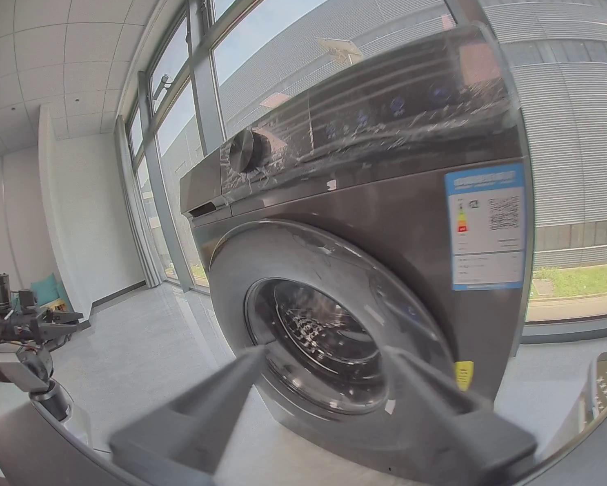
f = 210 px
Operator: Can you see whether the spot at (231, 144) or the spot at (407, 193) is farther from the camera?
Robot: spot at (231, 144)
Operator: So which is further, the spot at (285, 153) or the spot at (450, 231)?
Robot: spot at (285, 153)
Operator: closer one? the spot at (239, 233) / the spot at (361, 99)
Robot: spot at (361, 99)
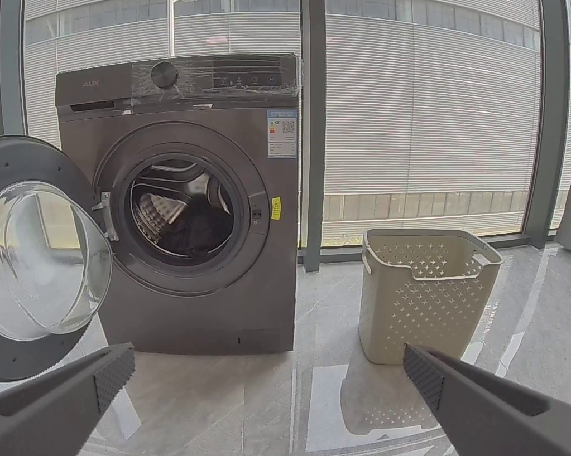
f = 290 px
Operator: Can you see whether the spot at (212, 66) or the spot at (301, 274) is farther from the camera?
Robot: spot at (301, 274)
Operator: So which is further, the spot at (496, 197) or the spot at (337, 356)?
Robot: spot at (496, 197)
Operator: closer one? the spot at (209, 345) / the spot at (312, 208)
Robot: spot at (209, 345)
